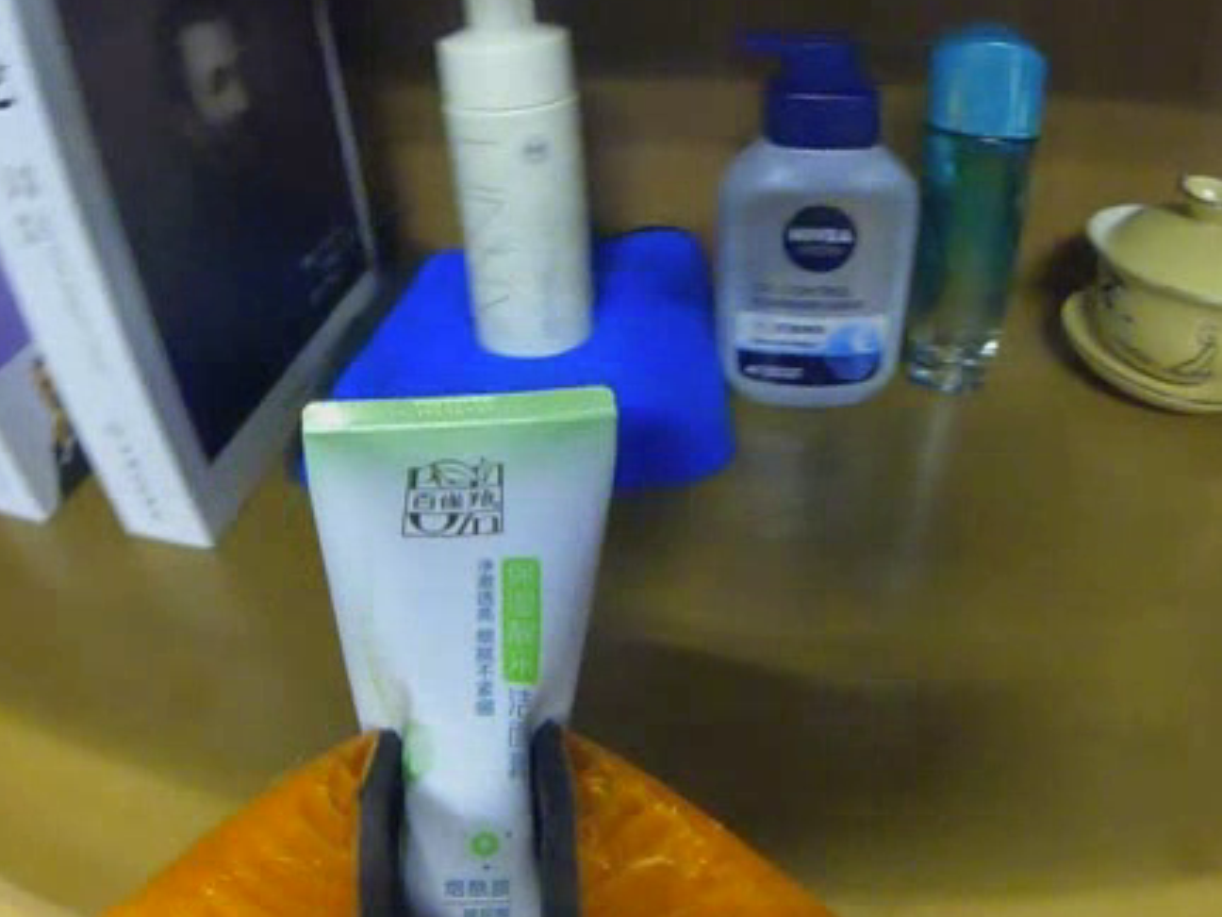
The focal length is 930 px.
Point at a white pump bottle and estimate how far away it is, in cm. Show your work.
Location: (510, 128)
Edge pixels: (446, 133), (580, 117)
Apparent span = sqrt((580 - 446)^2 + (133 - 117)^2) = 135 px
True span: about 4.3 cm
Depth = focal length * true span / apparent span = 930 * 4.3 / 135 = 29.6 cm
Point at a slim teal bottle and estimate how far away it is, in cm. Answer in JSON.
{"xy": [977, 196], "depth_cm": 25.2}
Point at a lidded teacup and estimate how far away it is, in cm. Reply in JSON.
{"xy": [1183, 301], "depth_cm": 23.8}
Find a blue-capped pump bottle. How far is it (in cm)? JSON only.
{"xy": [816, 227], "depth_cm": 25.8}
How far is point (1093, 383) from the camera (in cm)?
29.0
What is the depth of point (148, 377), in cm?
24.5
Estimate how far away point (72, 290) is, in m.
0.23
